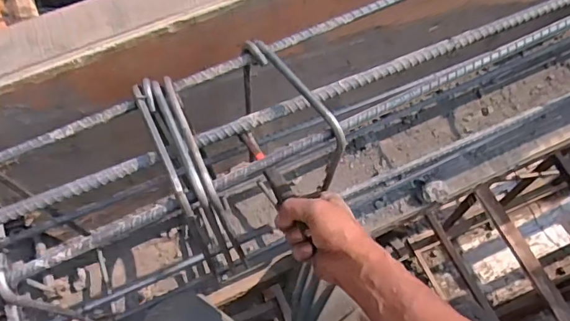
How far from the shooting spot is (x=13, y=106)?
497 mm

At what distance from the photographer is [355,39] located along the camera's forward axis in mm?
651

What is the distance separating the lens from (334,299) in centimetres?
59.5

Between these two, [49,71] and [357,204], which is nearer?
[49,71]

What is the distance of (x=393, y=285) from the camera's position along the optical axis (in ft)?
1.47

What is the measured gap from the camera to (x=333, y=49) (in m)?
0.65

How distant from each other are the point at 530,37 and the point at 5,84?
0.52 meters

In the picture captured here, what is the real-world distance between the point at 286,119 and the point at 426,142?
0.27 metres

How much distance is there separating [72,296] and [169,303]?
7.85 inches

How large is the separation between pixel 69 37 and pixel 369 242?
36.6 centimetres

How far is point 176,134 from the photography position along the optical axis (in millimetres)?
445

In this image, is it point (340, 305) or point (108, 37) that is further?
point (340, 305)

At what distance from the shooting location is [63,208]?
65.1cm

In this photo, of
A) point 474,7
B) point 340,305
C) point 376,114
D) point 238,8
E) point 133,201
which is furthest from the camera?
point 133,201

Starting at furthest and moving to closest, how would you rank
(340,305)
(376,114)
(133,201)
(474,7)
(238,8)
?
(133,201)
(474,7)
(340,305)
(238,8)
(376,114)

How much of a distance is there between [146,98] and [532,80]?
0.74 metres

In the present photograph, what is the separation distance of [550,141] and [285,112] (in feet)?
1.92

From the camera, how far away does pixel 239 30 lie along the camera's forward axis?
52.8cm

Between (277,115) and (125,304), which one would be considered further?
(125,304)

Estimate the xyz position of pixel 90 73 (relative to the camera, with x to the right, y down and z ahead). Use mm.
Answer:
(-205, -92, 502)

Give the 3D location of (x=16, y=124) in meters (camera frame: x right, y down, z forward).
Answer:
(-0.293, -0.039, 0.520)

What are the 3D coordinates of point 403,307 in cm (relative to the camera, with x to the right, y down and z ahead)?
(10.8, 13.3, 43.5)

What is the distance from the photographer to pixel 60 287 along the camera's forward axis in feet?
2.43
